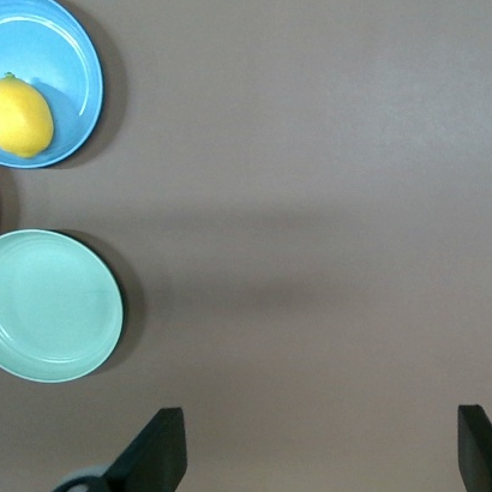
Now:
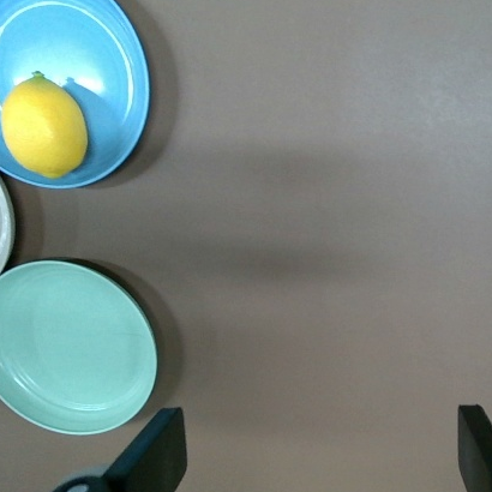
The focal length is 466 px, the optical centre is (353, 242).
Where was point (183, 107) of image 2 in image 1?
[131, 97]
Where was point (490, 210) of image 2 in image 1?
[380, 165]
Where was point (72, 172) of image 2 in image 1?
[41, 153]
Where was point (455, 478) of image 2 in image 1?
[376, 393]
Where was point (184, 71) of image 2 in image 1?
[131, 69]
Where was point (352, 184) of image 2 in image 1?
[270, 151]
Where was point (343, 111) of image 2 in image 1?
[259, 93]
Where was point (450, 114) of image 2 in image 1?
[342, 91]
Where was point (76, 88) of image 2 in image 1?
[42, 85]
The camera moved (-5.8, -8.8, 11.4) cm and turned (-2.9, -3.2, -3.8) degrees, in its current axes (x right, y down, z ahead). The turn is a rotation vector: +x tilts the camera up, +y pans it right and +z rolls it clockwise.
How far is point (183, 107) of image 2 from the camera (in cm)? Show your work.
Match in image 1: (131, 97)
Lens distortion: small
Without the rotation = (131, 97) rotated by (2.9, 3.2, 3.8) degrees = (169, 61)
Disparity in y = 61 - 107 = -46 px
Pixels from centre = 61 - 242 = -181 px
Depth = (focal length * move down - pixels from centre * move ahead) / disparity = (466 * (-8.8) - (-181) * 11.4) / (-46) = (-4100.8 - (-2063.4)) / (-46) = -2037.4 / (-46) = 44.3 cm
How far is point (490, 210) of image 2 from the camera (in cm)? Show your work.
Match in image 1: (380, 165)
Lens distortion: small
Without the rotation = (380, 165) rotated by (2.9, 3.2, 3.8) degrees = (413, 143)
Disparity in x = 413 - 490 = -77 px
Pixels from centre = 413 - 353 = 60 px
Depth = (focal length * move right - pixels from centre * move ahead) / disparity = (466 * (-5.8) - 60 * 11.4) / (-77) = (-2702.8 - 684) / (-77) = -3386.8 / (-77) = 44.0 cm
